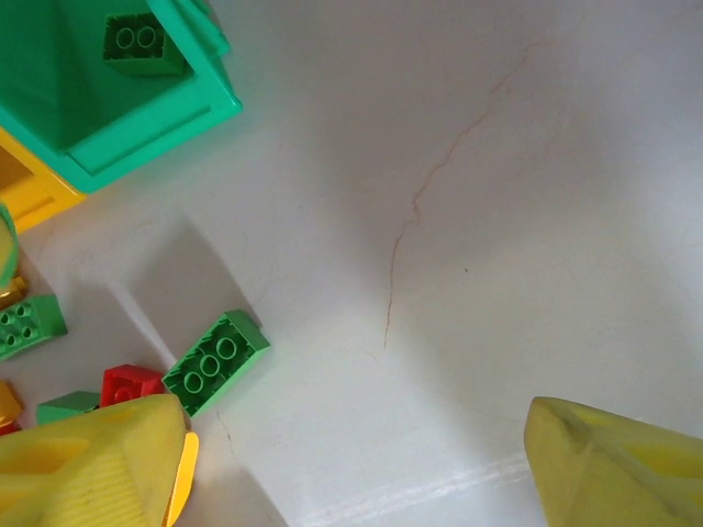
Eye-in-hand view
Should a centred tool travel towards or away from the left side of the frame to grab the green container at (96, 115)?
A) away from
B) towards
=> B
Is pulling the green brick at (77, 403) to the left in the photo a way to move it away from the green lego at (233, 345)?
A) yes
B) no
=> A
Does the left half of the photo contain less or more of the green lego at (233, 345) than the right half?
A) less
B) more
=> B
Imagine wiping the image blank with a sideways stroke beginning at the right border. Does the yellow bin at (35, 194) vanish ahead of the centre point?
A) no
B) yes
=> A
